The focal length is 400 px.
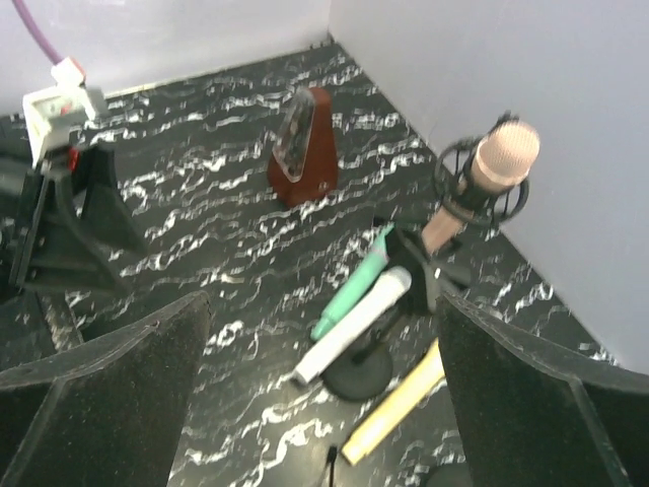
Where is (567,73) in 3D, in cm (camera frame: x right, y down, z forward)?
(33.6, -24.1, 54.4)

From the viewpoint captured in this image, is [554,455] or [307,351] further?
[307,351]

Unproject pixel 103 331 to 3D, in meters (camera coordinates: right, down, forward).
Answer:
(-0.309, 0.117, 0.551)

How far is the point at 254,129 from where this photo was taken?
77.6 centimetres

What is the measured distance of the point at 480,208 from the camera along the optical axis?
1.285 feet

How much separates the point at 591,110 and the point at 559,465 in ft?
1.993

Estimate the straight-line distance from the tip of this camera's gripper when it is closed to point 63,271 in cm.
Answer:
27.8

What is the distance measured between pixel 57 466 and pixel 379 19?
91.3 cm

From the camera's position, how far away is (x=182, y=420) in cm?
12.4

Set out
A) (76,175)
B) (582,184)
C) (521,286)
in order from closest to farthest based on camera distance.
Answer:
(76,175), (582,184), (521,286)

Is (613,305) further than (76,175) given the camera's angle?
Yes

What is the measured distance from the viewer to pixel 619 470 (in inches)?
2.40

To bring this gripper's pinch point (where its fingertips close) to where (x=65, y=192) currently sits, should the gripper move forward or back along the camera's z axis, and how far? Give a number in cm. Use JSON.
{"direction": "forward", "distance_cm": 14.9}

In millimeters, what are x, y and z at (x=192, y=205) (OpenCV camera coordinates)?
(-224, -71, 671)

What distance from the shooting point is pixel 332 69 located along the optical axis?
904 millimetres

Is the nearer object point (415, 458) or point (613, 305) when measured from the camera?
point (415, 458)

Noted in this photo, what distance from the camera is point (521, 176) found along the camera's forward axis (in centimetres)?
34.7

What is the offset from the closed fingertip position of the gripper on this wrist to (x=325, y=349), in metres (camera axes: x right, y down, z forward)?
(0.001, 0.117, 0.384)

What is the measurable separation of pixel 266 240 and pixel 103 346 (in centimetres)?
57.0

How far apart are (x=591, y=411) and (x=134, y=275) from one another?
0.628 metres

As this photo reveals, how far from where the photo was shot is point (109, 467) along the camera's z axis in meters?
0.082

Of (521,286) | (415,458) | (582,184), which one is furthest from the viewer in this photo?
(521,286)

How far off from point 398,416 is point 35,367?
1.677 feet

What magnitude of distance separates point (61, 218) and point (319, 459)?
41.2cm

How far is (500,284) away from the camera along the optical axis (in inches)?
27.02

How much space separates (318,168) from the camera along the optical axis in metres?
0.655

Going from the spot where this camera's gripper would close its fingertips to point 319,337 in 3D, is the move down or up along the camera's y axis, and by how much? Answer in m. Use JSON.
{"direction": "down", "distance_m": 0.109}
